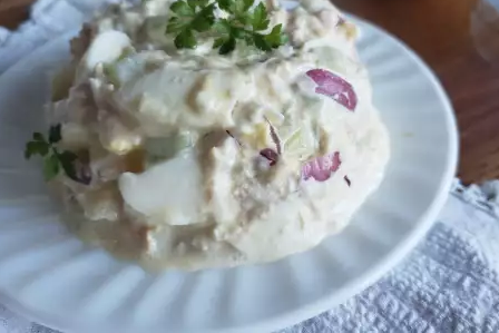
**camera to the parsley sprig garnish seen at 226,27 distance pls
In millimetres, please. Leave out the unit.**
437

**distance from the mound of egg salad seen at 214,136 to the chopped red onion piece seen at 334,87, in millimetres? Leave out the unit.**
53

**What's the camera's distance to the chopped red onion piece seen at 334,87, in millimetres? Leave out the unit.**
434

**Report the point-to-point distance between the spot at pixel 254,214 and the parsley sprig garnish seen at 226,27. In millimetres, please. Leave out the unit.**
74

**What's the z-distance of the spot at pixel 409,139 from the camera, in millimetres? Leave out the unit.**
464

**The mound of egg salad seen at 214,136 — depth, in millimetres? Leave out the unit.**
409

